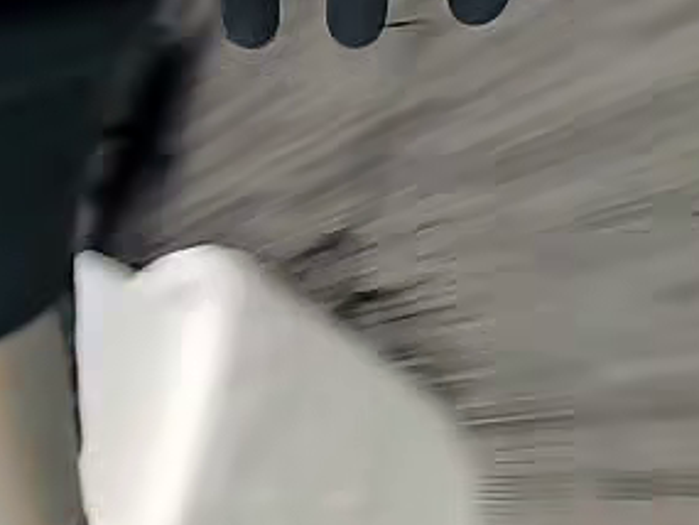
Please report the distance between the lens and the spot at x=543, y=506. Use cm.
Roughly 86cm

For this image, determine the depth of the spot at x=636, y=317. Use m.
Roughly 0.83m

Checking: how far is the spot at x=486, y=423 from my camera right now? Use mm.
Roughly 955mm

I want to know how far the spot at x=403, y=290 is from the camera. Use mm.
Roughly 1142mm

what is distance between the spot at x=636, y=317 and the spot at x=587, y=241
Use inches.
Roughly 5in

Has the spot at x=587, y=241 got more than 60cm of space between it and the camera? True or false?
True

